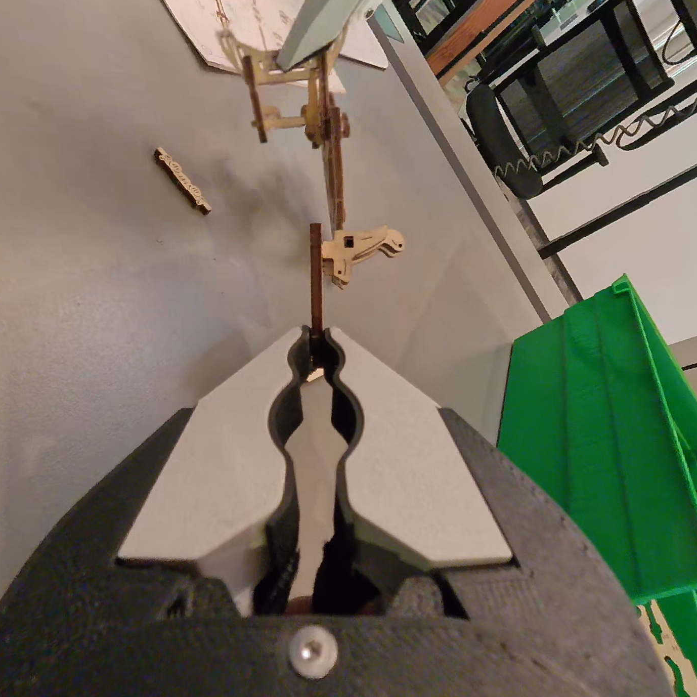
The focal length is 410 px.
depth diff the green bin located at <610, 462> - the dark bar located at <315, 273>	8.2 centimeters
distance from camera to pixel <685, 673>	25.3 centimeters
farther-by pixel <314, 126> vs pixel <84, 260>	6.4 centimeters
pixel <673, 105> minus pixel <490, 220> depth	137.1 centimeters
depth to pixel <208, 92>	22.4 centimeters
